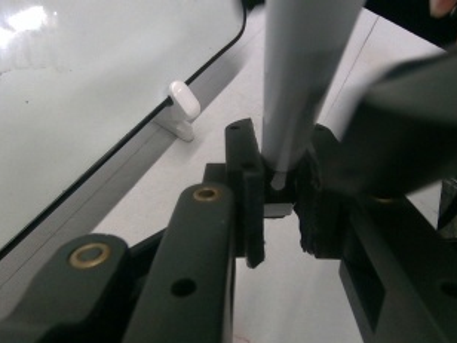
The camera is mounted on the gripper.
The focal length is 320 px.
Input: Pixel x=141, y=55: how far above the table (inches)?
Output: 1.9 in.
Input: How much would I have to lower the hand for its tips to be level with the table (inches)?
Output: 3.3 in.
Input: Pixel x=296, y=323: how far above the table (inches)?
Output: 0.0 in.
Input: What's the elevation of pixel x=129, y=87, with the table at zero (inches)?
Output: 1.7 in.
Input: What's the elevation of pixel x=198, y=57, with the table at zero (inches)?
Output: 1.4 in.
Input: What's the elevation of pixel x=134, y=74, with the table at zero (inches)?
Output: 1.8 in.
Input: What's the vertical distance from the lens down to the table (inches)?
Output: 6.6 in.
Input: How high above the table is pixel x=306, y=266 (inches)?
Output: 0.0 in.
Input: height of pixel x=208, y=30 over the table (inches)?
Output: 1.6 in.
